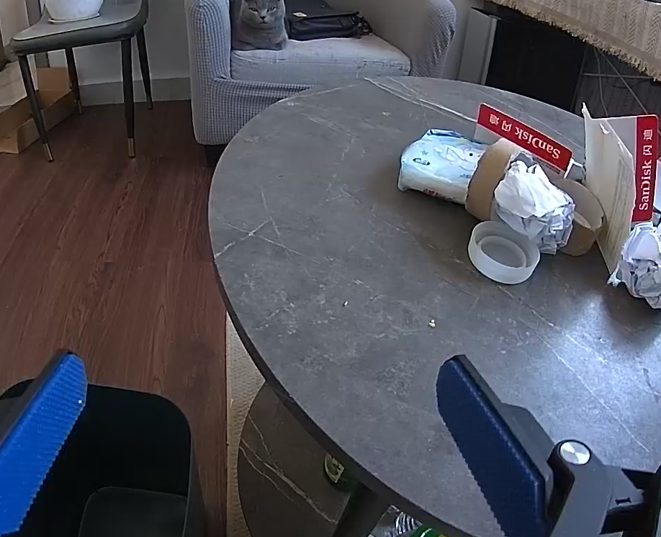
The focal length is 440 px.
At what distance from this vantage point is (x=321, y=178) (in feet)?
0.892

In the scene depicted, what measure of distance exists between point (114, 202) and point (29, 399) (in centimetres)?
112.9

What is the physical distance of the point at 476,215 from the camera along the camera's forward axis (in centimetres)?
24.4

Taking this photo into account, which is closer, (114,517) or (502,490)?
(502,490)

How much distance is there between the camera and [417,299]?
20.3 cm

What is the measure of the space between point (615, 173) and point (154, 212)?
1.046 m

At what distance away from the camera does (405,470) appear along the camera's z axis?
0.461 feet

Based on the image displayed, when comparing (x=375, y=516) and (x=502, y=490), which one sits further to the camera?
(x=375, y=516)

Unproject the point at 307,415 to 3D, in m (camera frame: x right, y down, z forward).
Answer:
(-0.007, 0.053, 0.153)

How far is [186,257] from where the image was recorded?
0.950 meters

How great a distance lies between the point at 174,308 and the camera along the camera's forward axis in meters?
0.838

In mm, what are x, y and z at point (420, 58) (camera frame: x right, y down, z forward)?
(257, -546, 1067)

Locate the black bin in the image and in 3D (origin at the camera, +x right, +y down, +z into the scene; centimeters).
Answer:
(109, 495), at (-30.7, 34.6, 53.2)

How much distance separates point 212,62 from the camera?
95.6cm

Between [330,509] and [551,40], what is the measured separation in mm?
1670

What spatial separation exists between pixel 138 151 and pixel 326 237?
126.3cm

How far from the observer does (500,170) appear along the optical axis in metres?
0.223

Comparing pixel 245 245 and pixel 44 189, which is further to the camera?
pixel 44 189
